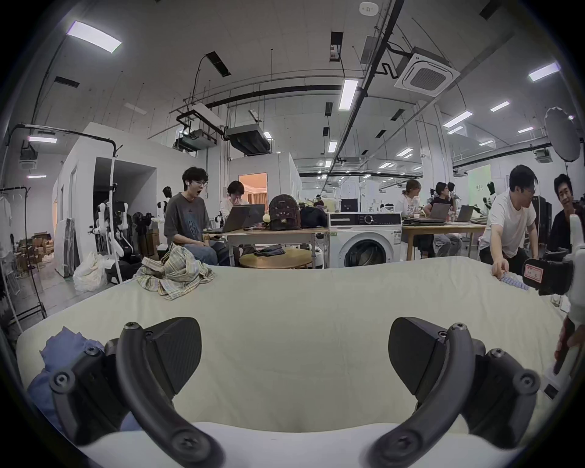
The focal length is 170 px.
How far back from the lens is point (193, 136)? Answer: Depth: 4190 mm.
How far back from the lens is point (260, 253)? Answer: Depth: 1792 mm.
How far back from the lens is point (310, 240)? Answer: Depth: 1395 mm.
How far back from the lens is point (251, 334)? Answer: Depth: 365 mm.
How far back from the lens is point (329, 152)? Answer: Depth: 6828 mm.
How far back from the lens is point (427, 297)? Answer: Depth: 442 mm.
